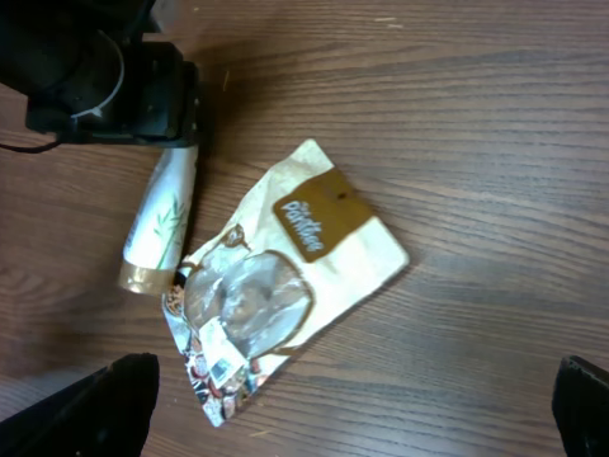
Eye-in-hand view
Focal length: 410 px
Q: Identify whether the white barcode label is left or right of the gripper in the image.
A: Left
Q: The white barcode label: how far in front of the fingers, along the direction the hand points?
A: 0.215 meters
